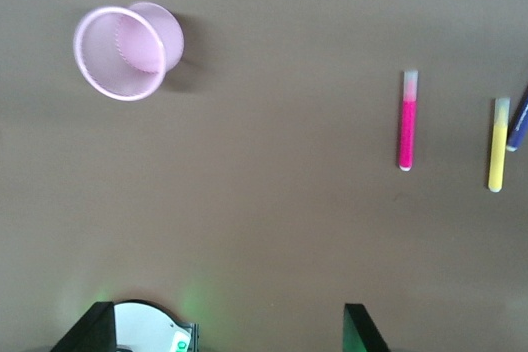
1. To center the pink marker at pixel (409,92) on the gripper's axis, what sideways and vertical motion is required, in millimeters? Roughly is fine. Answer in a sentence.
Move the gripper 199 mm to the right and 143 mm up.
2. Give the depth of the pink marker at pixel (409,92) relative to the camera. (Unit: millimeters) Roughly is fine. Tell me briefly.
I'd estimate 469 mm.
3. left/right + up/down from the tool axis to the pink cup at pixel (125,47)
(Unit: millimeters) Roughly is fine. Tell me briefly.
143 mm to the left and 195 mm up, roughly.
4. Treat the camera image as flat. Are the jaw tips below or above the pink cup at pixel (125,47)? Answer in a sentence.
In the camera image, the jaw tips are below the pink cup at pixel (125,47).
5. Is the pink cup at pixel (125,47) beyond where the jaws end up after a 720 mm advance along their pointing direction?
nope
